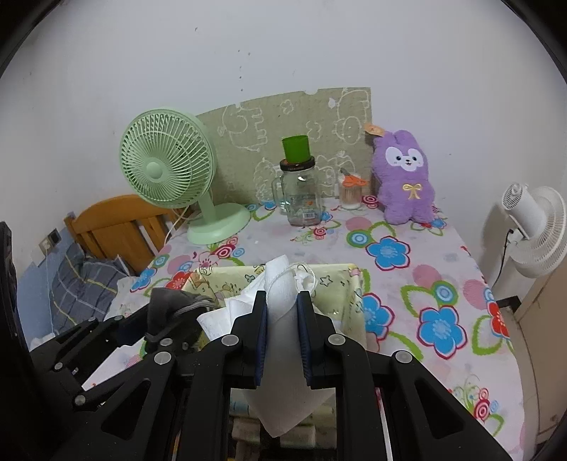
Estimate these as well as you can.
- front-most of the spot at pixel [247, 173], the spot at pixel [429, 184]: the spot at pixel [429, 184]
- depth at the spot at pixel [404, 344]: 8.7 inches
- distance from camera to the spot at pixel [364, 111]: 16.6 inches
